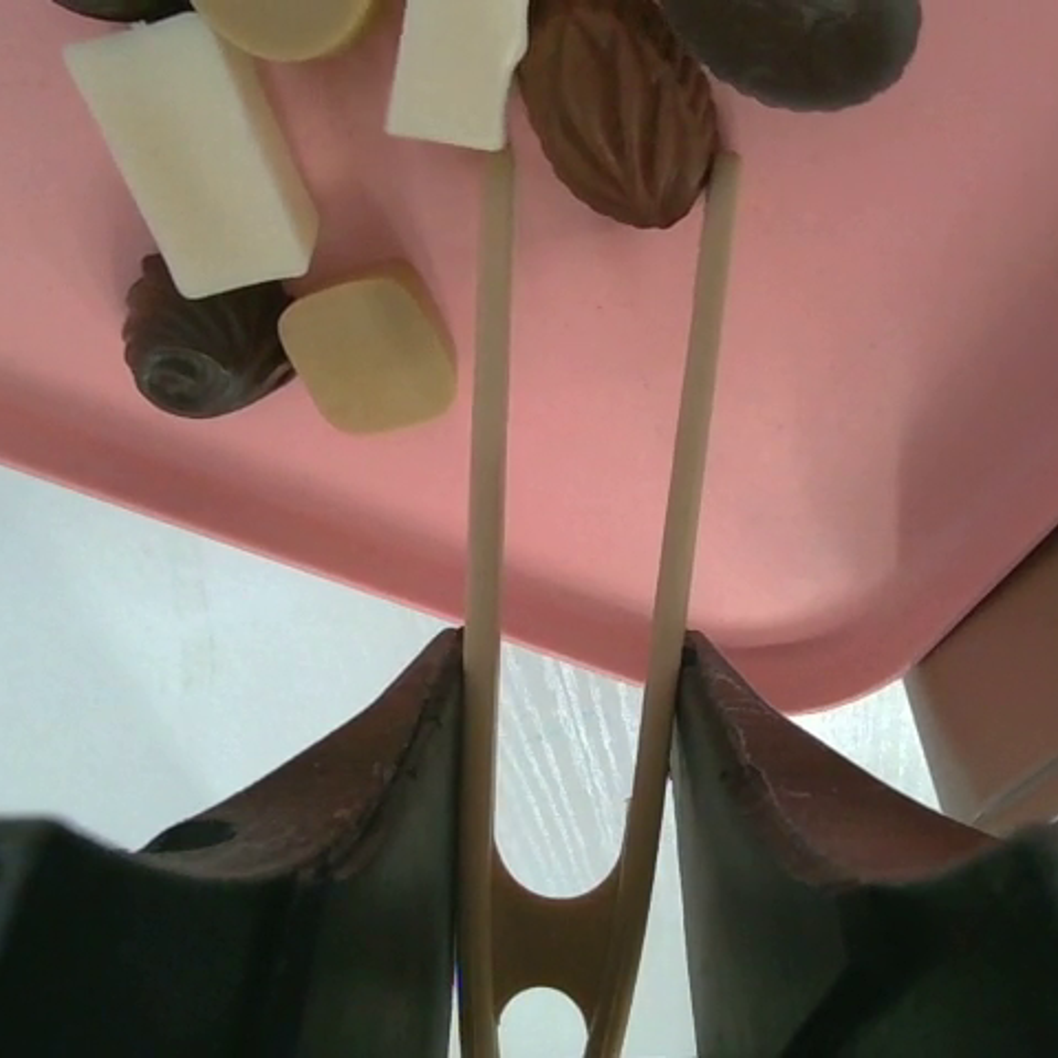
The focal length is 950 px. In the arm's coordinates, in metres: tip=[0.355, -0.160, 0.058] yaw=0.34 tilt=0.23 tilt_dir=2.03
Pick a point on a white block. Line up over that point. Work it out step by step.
White block: at (170, 89)
Spot straight below the gripper: (579, 486)
Offset right in the picture ≈ -0.054 m
Offset up in the picture ≈ 0.076 m
Picture right, in the arm's axes = (cos(yaw), sin(yaw)) = (cos(0.34), sin(0.34)) = (0.943, 0.333)
Picture up, in the arm's axes = (-sin(yaw), cos(yaw)) = (-0.333, 0.943)
Move = offset right × picture right + offset up × picture up = -0.054 × (0.943, 0.333) + 0.076 × (-0.333, 0.943) = (-0.076, 0.054) m
Goal = tip + move = (0.355, -0.160) + (-0.076, 0.054) = (0.279, -0.106) m
Length of the move = √((-0.076)² + 0.054²) = 0.093 m
Lined up already (within 0.02 m)? 0.093 ≥ 0.02, so no
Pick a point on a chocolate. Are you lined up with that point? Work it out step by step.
Chocolate: at (613, 82)
Spot straight below the gripper: (579, 486)
Offset right in the picture ≈ 0.006 m
Offset up in the picture ≈ 0.076 m
Picture right, in the arm's axes = (cos(yaw), sin(yaw)) = (cos(0.34), sin(0.34)) = (0.943, 0.333)
Picture up, in the arm's axes = (-sin(yaw), cos(yaw)) = (-0.333, 0.943)
Move = offset right × picture right + offset up × picture up = 0.006 × (0.943, 0.333) + 0.076 × (-0.333, 0.943) = (-0.020, 0.074) m
Goal = tip + move = (0.355, -0.160) + (-0.020, 0.074) = (0.335, -0.086) m
Length of the move = √((-0.020)² + 0.074²) = 0.077 m
Lined up (within 0.02 m)? 0.077 ≥ 0.02, so no
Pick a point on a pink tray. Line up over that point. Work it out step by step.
Pink tray: at (1028, 232)
Spot straight below the gripper: (579, 486)
Offset right in the picture ≈ 0.071 m
Offset up in the picture ≈ 0.052 m
Picture right, in the arm's axes = (cos(yaw), sin(yaw)) = (cos(0.34), sin(0.34)) = (0.943, 0.333)
Picture up, in the arm's axes = (-sin(yaw), cos(yaw)) = (-0.333, 0.943)
Move = offset right × picture right + offset up × picture up = 0.071 × (0.943, 0.333) + 0.052 × (-0.333, 0.943) = (0.050, 0.073) m
Goal = tip + move = (0.355, -0.160) + (0.050, 0.073) = (0.405, -0.087) m
Length of the move = √(0.050² + 0.073²) = 0.088 m
Lined up already (within 0.02 m)? 0.088 ≥ 0.02, so no
